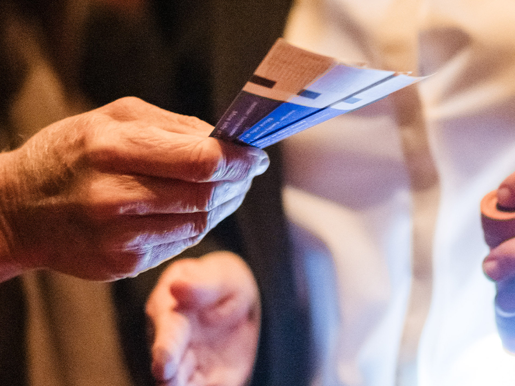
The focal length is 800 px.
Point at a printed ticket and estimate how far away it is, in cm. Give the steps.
Position in the image: (300, 93)
Opposite edges: (210, 134), (422, 78)
Apparent span = √((422 − 210)² + (134 − 78)²) = 219 px
True span ≈ 11.5 cm
Distance from the camera = focal length × true span ÷ apparent span = 800 × 11.5 ÷ 219 = 42.0 cm
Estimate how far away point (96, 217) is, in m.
0.497
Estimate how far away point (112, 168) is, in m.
0.487
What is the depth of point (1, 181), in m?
0.521
